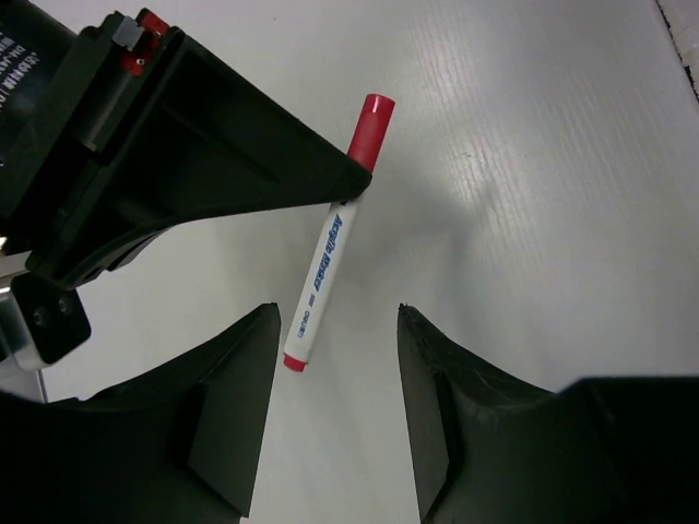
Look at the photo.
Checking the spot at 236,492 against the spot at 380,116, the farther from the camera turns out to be the spot at 380,116.
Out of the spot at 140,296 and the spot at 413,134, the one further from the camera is the spot at 140,296.
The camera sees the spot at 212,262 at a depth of 40.1 cm.
